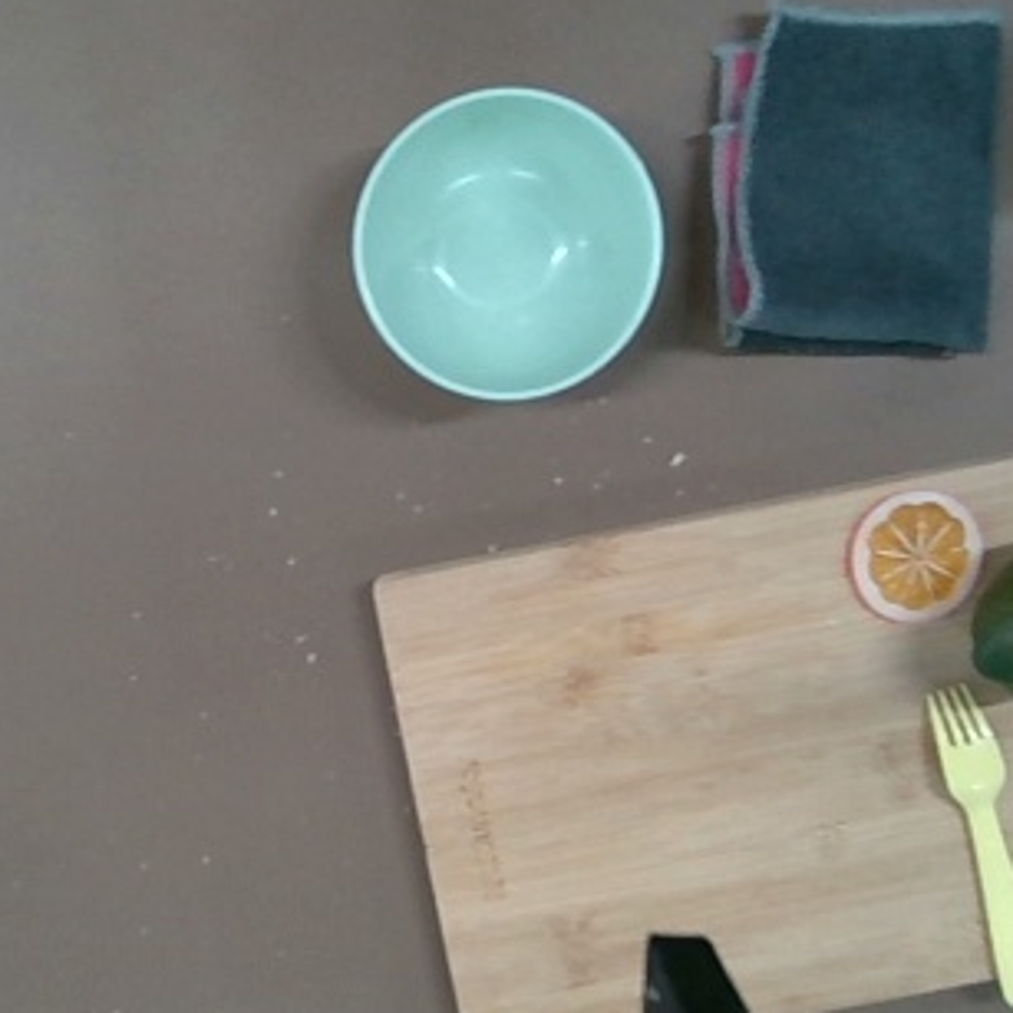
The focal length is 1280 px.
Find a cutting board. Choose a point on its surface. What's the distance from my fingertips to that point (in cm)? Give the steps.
Where the fingertips would meet: pixel (281, 965), depth ≈ 16.4 cm
Cutting board: pixel (687, 760), depth ≈ 56.4 cm
Ahead = object depth − fingertip depth = 56.4 − 16.4 = 40.0 cm
Right of the fingertips ≈ 15.3 cm
Down from the fingertips ≈ 5.5 cm
Total distance = √(ahead² + right² + down²) = √(40.0² + 15.3² + 5.5²) = 43.2 cm
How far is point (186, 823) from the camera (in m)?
0.587
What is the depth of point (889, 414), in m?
0.555
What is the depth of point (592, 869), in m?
0.572
